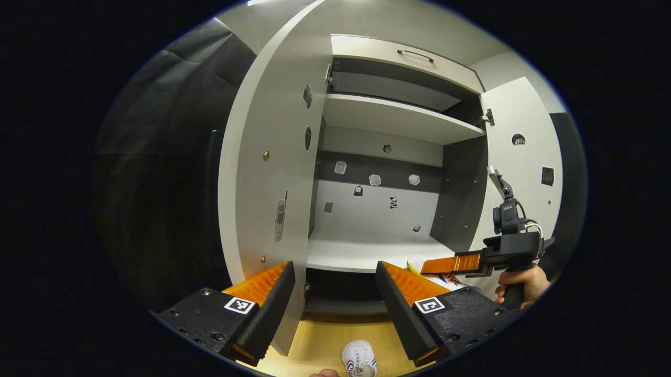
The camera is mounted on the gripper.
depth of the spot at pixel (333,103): 40 cm
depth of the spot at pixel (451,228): 48 cm
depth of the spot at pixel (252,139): 9 cm
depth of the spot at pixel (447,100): 46 cm
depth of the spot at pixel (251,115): 8 cm
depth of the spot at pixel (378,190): 64 cm
